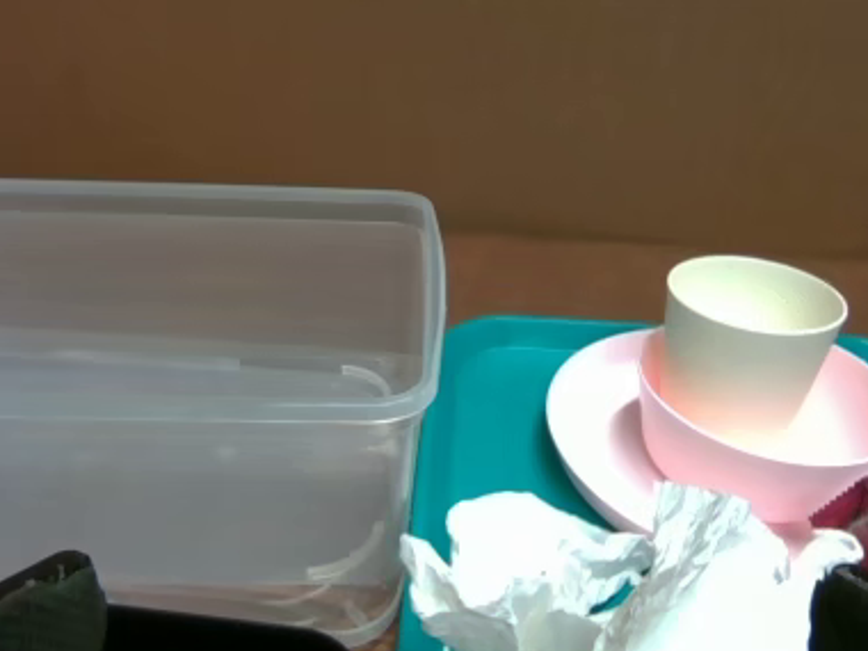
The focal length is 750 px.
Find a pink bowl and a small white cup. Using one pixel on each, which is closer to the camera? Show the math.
Pink bowl: pixel (791, 469), depth: about 29.7 cm
Small white cup: pixel (750, 295), depth: about 35.4 cm
Depths: 29.7 < 35.4
Closer: pink bowl
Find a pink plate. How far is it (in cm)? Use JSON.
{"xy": [592, 416], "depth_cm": 38.8}
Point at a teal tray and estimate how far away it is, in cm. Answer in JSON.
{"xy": [487, 453], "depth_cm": 37.1}
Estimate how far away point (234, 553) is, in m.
0.283
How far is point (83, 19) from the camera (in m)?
0.555
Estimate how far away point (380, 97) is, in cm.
56.8
